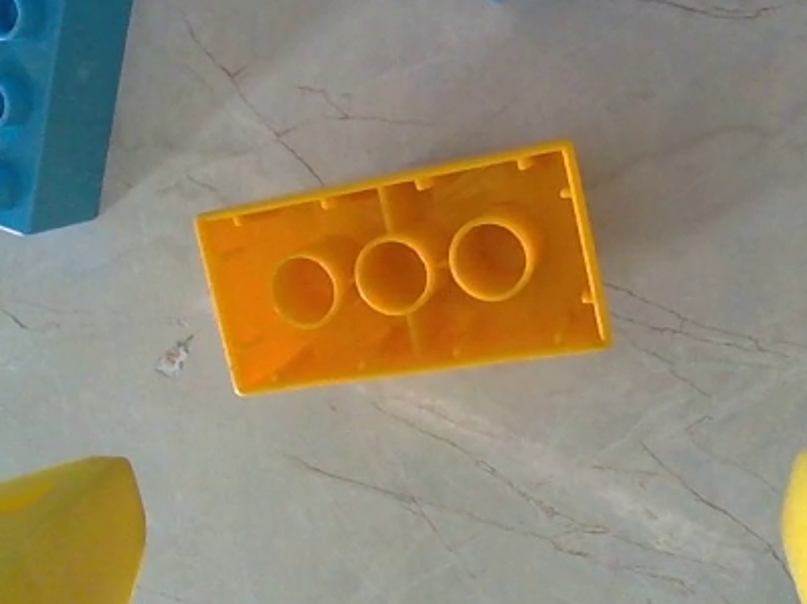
- What is the Euclidean distance from the gripper fingertips to the upturned yellow brick at (401, 269)? I need it in centimetres.
- Something like 4.4 cm.
